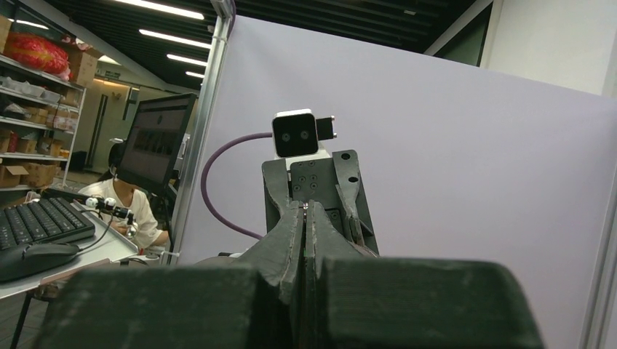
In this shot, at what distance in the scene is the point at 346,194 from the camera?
223 millimetres

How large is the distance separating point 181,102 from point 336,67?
364 millimetres

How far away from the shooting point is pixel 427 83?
2.474 feet

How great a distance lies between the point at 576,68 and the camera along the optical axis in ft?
3.979

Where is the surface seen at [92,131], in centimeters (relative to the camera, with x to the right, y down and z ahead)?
(-335.2, -65.4, 488.1)

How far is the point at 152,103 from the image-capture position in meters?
0.738

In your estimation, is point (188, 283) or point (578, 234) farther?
point (578, 234)

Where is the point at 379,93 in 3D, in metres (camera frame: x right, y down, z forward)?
(0.179, -0.191, 0.752)

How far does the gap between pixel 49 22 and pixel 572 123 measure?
533.2 centimetres

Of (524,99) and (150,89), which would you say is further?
(150,89)

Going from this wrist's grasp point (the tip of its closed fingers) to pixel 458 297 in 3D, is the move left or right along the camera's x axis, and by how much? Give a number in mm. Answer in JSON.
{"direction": "right", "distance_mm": 21}

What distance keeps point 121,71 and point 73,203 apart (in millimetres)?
5174

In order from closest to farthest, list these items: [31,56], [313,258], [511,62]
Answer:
[313,258] → [511,62] → [31,56]

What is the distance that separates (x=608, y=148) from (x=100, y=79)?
5.970 meters

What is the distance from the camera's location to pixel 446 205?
2.477 ft

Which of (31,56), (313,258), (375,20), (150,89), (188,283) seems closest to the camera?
(188,283)

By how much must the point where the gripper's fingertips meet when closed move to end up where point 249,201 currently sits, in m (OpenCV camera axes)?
(-0.126, 0.052, 0.598)

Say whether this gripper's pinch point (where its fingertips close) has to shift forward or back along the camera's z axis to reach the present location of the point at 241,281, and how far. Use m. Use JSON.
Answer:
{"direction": "back", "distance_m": 0.116}

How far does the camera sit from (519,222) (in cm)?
75.7

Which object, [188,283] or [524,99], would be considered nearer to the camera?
[188,283]

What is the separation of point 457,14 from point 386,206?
2.556 m

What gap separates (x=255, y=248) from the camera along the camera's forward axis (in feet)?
0.293

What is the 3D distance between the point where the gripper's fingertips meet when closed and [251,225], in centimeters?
61.9

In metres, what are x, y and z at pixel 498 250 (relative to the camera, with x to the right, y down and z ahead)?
(0.470, 0.190, 0.756)

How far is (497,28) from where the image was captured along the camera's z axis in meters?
1.900

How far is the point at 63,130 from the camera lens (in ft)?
13.741

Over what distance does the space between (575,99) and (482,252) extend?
17.38 inches
